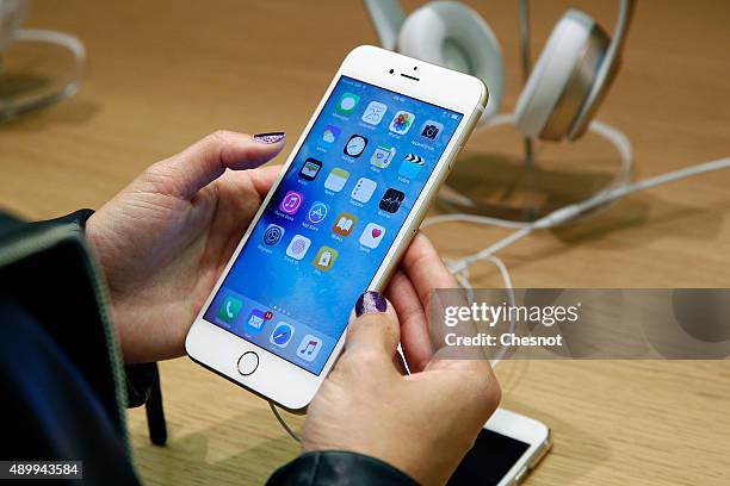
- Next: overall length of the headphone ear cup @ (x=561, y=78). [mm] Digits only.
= 75
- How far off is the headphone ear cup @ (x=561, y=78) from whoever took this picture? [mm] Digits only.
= 810
